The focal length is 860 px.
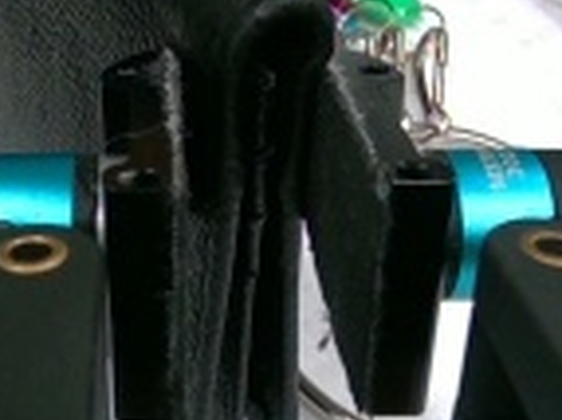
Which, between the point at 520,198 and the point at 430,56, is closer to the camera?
the point at 520,198

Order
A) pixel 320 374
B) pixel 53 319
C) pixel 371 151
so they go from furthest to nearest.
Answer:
1. pixel 320 374
2. pixel 371 151
3. pixel 53 319

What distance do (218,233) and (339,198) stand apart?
1.9cm

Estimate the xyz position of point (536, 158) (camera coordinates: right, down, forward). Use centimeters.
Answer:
(2.5, -0.5, 9.0)

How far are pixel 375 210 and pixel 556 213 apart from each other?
0.057 feet

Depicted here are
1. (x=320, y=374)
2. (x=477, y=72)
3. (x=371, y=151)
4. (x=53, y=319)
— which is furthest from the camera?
(x=477, y=72)

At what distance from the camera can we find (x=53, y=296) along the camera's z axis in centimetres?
6.8

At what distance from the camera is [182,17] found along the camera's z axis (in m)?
0.098

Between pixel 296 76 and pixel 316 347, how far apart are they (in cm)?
9.7

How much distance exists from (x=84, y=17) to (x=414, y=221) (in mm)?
65

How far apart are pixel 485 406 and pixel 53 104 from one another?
104 millimetres

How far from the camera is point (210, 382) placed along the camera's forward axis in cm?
12.3

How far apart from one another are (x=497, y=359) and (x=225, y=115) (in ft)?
0.133

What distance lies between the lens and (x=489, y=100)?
0.238 meters

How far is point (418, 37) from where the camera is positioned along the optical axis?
0.250 m

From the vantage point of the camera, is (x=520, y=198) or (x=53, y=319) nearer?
(x=53, y=319)

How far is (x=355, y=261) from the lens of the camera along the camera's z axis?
9.1 centimetres

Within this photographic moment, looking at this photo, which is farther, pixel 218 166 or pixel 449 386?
pixel 449 386

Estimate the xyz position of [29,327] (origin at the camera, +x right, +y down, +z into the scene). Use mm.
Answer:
(-19, 9, 64)

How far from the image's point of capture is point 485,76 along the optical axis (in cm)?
24.4

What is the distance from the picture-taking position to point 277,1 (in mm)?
94

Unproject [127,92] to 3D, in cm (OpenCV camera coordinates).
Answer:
(-1.7, -1.3, 9.4)

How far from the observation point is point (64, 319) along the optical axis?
2.58 inches
